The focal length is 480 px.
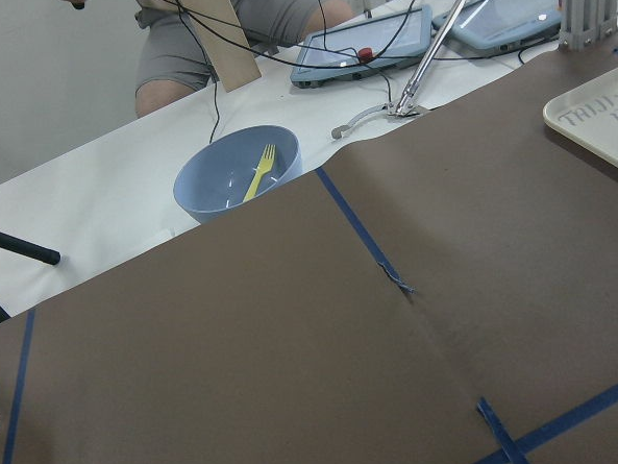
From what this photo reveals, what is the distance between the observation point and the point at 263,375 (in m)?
0.430

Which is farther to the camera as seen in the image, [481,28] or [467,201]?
[481,28]

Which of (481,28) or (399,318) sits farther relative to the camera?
(481,28)

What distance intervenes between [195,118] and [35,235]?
0.404 m

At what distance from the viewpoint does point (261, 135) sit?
0.764m

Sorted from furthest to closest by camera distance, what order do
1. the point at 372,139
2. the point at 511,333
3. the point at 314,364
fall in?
the point at 372,139, the point at 314,364, the point at 511,333

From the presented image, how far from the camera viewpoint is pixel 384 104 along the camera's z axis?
85.6cm

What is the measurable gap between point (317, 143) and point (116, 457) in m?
0.584

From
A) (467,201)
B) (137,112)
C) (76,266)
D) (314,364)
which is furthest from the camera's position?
(137,112)

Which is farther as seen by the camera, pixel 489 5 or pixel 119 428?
pixel 489 5

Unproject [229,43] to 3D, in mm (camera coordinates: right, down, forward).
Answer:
(-174, -414, 1066)

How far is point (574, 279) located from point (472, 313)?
0.087 metres

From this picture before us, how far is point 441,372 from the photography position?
37.8cm

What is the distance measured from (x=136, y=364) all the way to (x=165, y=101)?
0.886 m

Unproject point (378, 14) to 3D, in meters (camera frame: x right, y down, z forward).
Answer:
(0.162, -0.506, 1.121)

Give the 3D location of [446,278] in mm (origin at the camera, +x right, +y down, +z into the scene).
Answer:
(125, 43, 438)

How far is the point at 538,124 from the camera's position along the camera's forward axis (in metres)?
0.542

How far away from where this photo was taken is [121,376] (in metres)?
0.484

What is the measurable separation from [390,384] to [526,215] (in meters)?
0.211

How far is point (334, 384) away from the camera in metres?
0.402

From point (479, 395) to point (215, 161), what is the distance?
21.58 inches

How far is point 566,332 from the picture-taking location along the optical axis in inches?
14.45

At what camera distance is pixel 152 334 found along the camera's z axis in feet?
1.673
